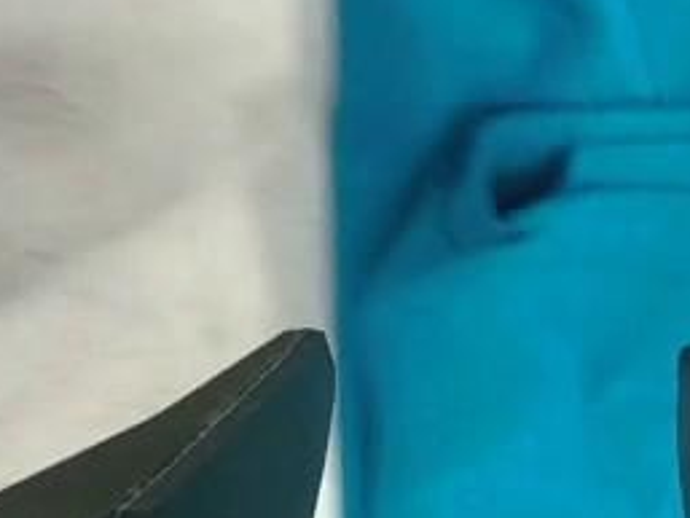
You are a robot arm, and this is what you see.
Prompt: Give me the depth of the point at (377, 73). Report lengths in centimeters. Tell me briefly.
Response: In this image, the depth of the point at (377, 73) is roughly 19.0cm.

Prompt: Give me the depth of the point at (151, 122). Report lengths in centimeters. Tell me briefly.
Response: In this image, the depth of the point at (151, 122) is roughly 17.4cm.

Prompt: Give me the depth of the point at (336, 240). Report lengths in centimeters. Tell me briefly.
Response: In this image, the depth of the point at (336, 240) is roughly 20.0cm.

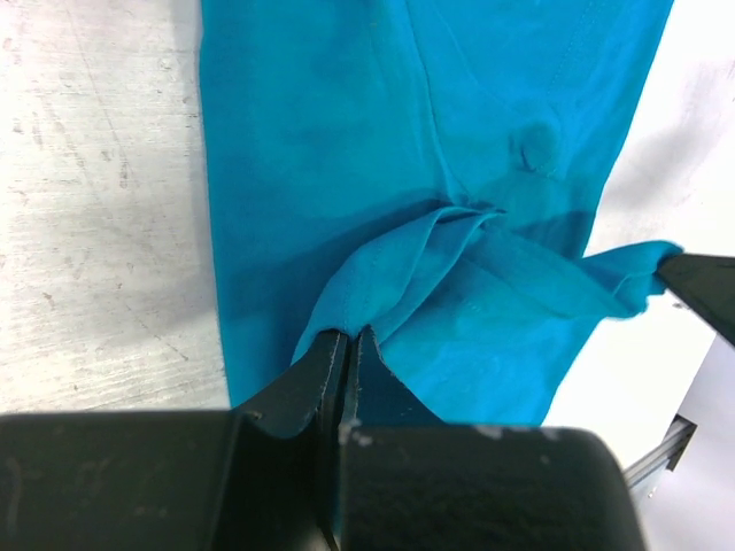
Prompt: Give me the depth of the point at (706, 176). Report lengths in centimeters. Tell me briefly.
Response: In this image, the depth of the point at (706, 176) is roughly 32.5cm.

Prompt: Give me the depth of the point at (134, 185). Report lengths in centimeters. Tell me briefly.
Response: In this image, the depth of the point at (134, 185) is roughly 12.8cm.

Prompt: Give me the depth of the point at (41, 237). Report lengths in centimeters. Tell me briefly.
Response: In this image, the depth of the point at (41, 237) is roughly 12.0cm.

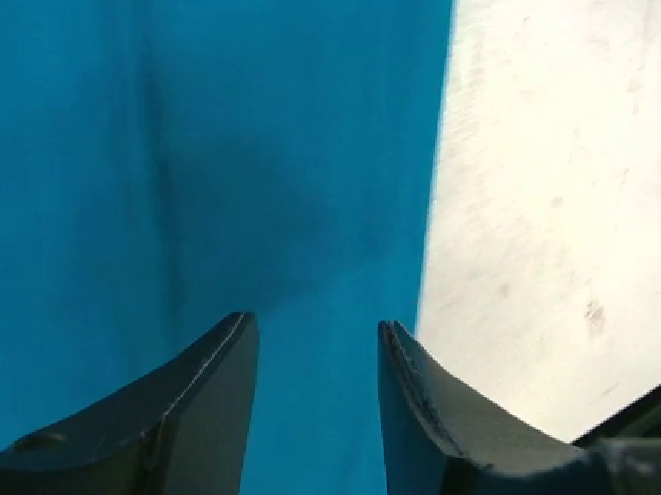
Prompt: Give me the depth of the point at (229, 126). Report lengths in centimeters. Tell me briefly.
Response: In this image, the depth of the point at (229, 126) is roughly 18.0cm.

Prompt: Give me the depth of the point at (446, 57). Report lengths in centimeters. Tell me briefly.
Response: In this image, the depth of the point at (446, 57) is roughly 20.5cm.

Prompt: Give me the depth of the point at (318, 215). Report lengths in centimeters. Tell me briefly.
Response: In this image, the depth of the point at (318, 215) is roughly 19.9cm.

